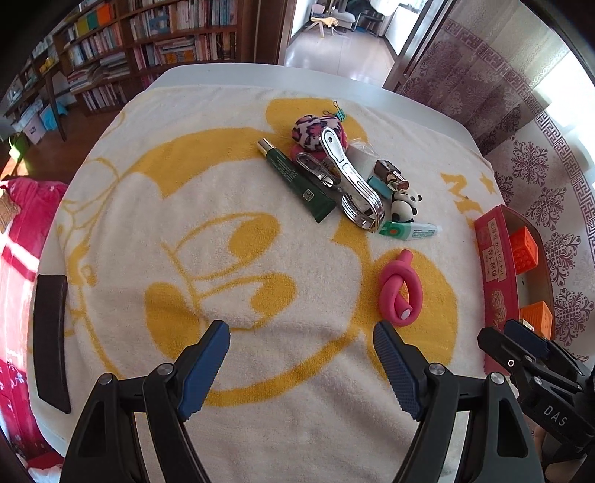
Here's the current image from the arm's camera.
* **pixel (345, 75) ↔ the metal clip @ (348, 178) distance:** 86.8 inches
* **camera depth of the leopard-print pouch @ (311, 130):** 8.2 inches
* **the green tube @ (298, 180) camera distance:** 9.1 inches
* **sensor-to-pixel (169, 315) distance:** 7.0 inches
